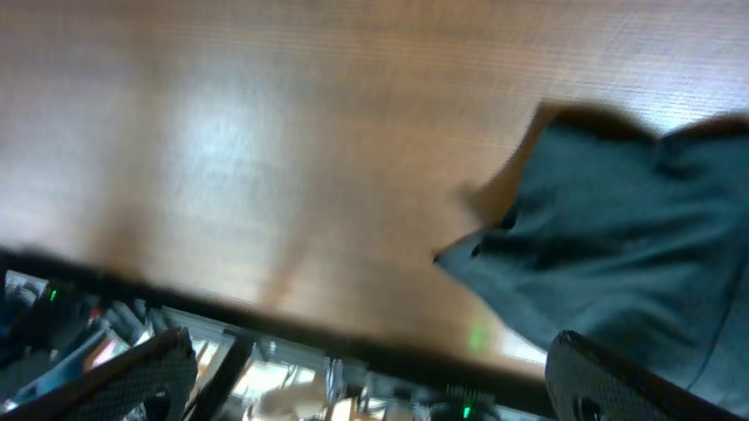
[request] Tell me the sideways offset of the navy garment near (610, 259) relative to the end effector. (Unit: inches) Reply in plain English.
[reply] To line the gripper up with the navy garment near (610, 259), it needs to move 5.3 inches right.
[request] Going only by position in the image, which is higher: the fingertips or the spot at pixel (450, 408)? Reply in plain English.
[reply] In the image, the fingertips appear higher than the spot at pixel (450, 408).
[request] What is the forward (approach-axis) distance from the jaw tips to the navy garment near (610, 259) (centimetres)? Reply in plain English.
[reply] The approach depth from the fingertips to the navy garment near (610, 259) is about 11.2 centimetres.
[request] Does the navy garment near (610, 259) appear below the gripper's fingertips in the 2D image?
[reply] No.
